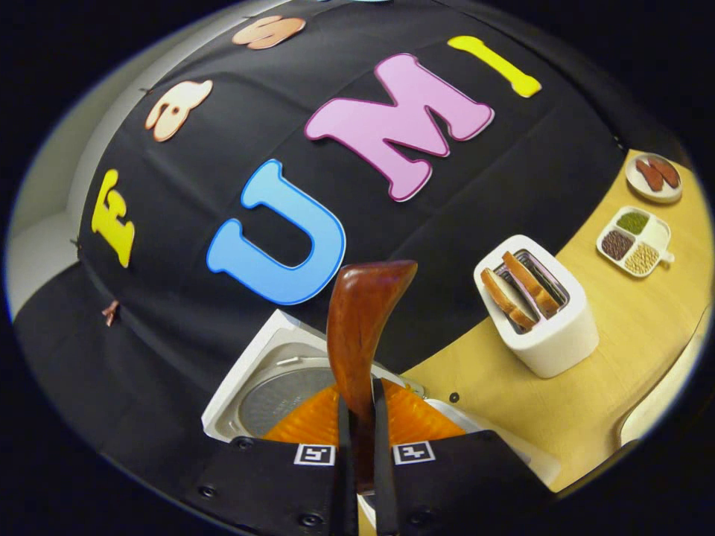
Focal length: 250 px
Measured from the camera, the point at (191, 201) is forty-eight centimetres away.
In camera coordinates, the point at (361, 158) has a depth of forty-seven centimetres.
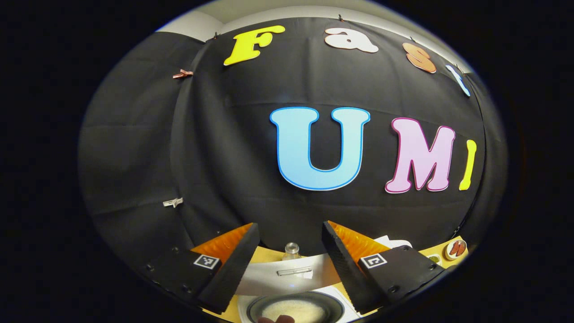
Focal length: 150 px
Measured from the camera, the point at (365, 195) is forty-three centimetres away.
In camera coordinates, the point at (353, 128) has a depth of forty centimetres.
